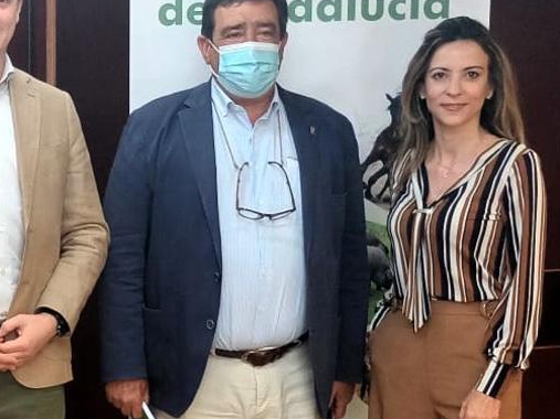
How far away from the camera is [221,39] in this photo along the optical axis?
2.29m

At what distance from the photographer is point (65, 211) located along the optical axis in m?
2.19

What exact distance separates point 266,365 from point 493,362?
572 mm

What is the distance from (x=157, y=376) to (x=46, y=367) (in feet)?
1.02

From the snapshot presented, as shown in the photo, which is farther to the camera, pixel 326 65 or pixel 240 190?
pixel 326 65

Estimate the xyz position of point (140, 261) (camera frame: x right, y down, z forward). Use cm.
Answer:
(-36, 14, 225)

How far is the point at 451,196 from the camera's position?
7.33ft

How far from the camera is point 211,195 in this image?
2.21m

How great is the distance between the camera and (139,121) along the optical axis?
230cm

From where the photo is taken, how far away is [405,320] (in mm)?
2316

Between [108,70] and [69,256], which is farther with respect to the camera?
[108,70]

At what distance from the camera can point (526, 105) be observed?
302cm

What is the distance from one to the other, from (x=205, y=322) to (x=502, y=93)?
0.99 metres

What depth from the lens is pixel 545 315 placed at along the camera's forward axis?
10.2 ft

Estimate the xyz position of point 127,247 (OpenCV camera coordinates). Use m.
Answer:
(-0.39, 0.10, 2.24)

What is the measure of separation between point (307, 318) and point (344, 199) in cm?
34

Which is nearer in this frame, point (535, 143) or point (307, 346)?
point (307, 346)

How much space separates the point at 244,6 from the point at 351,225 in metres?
0.67

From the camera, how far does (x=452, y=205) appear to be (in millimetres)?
2224

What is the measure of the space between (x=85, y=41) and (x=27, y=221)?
89 centimetres

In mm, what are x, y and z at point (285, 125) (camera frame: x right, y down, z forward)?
(15, -229, 2356)
